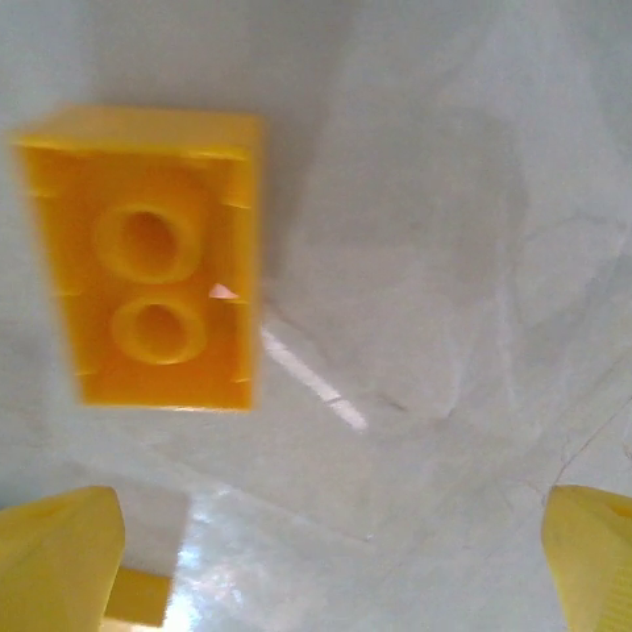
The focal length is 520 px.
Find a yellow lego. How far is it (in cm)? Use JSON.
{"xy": [144, 194], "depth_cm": 7.5}
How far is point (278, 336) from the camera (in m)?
0.114
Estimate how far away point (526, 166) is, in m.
0.093
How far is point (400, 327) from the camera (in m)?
0.113
